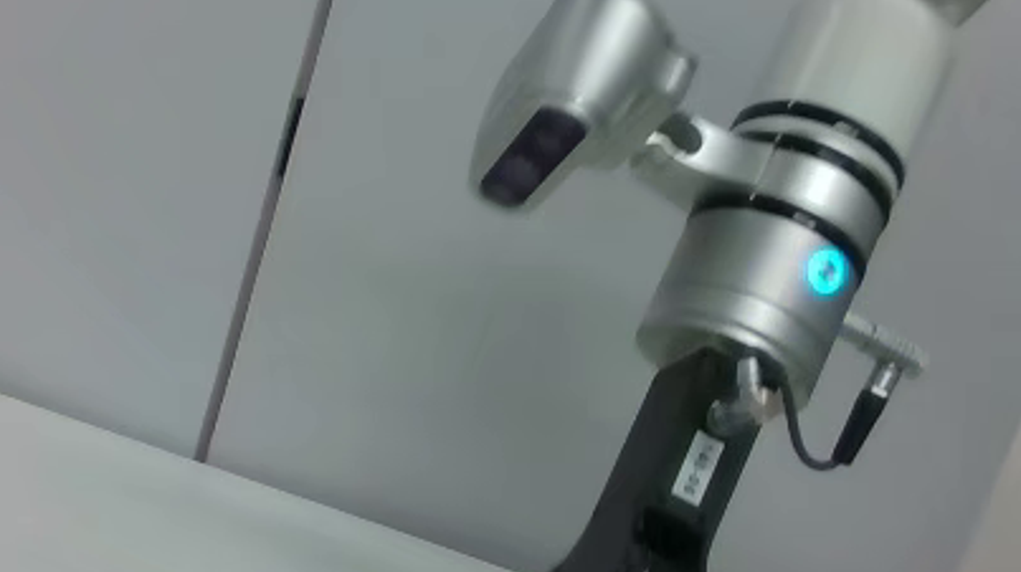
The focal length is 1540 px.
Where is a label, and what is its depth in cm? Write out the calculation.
Position in the image: (705, 454)
Edge pixels: (685, 499), (711, 438)
Size in the image = sqrt((711 - 685)**2 + (499 - 438)**2) = 66 px
Physical size ~ 2.0 cm
Depth = focal length * physical size / size in the image = 1540 * 2.0 / 66 = 46.7 cm
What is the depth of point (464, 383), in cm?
79.9
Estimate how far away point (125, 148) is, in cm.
80.3
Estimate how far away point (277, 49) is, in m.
0.77
